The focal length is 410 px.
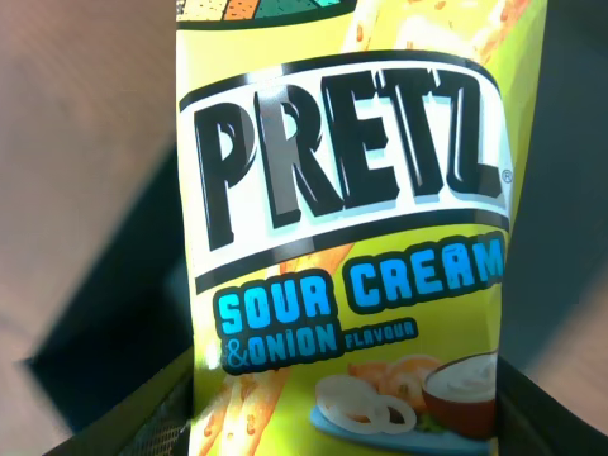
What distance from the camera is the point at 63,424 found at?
0.802 ft

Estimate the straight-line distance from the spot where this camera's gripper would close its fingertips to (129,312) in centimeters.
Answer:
23.7

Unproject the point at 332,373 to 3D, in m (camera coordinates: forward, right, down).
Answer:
(0.075, 0.005, 0.027)

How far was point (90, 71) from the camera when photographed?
0.358 m

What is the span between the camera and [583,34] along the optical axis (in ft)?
0.670

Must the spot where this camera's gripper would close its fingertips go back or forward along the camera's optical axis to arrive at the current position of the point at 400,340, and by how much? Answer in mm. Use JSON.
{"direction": "back", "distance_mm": 21}

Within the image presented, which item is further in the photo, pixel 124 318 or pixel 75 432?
pixel 124 318

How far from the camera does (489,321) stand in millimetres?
74

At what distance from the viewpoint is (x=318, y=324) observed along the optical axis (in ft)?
0.247

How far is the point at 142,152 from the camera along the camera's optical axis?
13.04 inches

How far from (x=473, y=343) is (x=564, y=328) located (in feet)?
0.561

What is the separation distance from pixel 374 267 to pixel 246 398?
1.36 inches

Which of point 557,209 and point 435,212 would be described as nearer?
point 435,212

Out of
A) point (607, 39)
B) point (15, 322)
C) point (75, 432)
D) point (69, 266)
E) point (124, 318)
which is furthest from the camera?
point (15, 322)

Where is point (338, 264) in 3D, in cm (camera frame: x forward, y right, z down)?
(7.6, 0.7, 0.7)

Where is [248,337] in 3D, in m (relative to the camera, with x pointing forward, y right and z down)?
(0.078, -0.010, 0.020)

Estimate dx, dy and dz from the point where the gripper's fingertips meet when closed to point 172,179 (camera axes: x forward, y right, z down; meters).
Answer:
(0.141, -0.079, -0.062)

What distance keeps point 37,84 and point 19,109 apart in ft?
0.103

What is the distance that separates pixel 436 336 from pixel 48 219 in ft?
1.286

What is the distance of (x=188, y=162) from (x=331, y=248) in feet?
0.112

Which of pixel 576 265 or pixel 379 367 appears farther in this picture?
pixel 576 265

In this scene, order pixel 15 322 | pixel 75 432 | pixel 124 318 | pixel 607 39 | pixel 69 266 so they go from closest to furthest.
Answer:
pixel 75 432 → pixel 607 39 → pixel 124 318 → pixel 69 266 → pixel 15 322

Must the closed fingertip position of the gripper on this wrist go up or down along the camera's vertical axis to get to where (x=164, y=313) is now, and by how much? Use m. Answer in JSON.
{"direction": "down", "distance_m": 0.029}

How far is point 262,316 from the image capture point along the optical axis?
0.077 m

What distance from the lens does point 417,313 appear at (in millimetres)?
74

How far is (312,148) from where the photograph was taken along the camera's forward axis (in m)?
0.079
